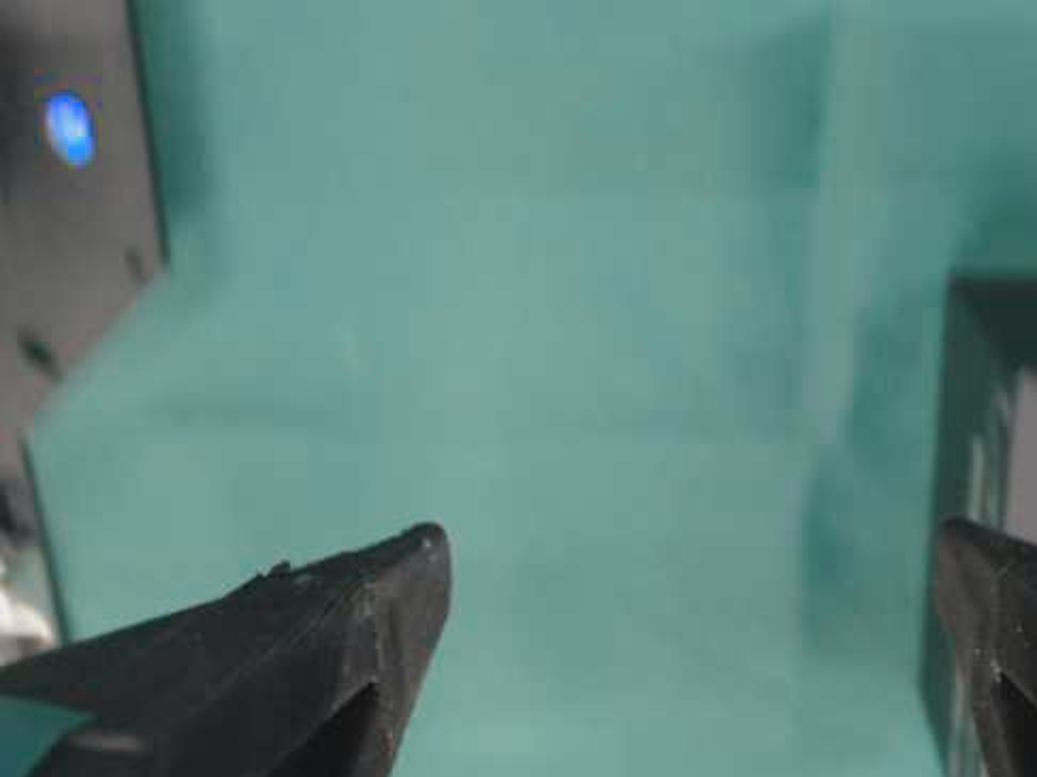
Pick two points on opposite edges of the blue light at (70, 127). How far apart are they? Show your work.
Real size ~ 1.8 cm
Opposite edges: (70, 94), (70, 163)
Apparent size = 163 - 94 = 69 px
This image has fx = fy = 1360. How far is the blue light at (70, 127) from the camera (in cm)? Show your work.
Distance = focal length * real size / apparent size = 1360 * 1.8 / 69 = 35.5 cm
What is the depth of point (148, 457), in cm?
41.1
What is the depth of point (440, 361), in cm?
40.0
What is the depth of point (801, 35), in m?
0.363
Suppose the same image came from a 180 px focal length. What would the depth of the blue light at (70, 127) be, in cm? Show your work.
Distance = focal length * real size / apparent size = 180 * 1.8 / 69 = 4.7 cm
